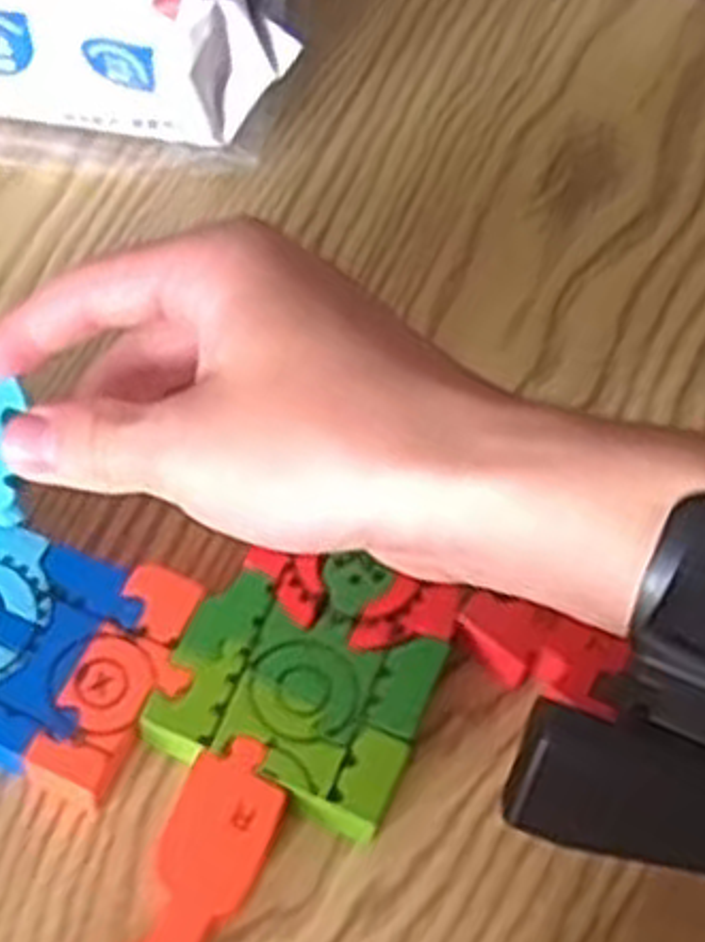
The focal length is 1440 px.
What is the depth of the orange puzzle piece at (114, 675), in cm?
37.0
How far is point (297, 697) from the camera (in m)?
0.359
